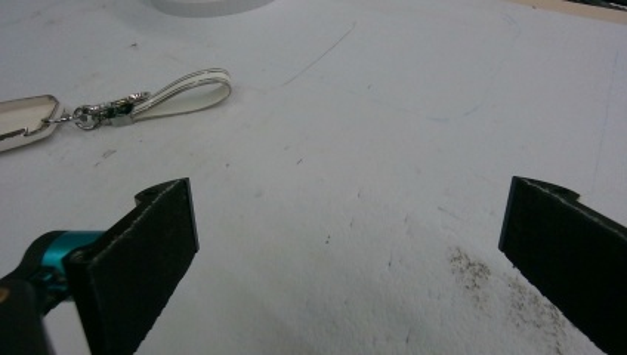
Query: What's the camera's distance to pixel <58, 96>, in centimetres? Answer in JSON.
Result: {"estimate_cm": 25.3}
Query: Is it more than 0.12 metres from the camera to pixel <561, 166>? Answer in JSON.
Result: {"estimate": true}
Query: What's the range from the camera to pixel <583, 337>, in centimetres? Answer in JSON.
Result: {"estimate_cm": 12.9}
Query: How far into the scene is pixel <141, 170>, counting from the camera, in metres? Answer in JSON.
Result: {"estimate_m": 0.198}
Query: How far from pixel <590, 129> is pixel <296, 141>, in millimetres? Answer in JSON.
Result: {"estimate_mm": 186}
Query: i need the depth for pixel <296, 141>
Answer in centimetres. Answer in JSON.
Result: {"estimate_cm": 20.7}
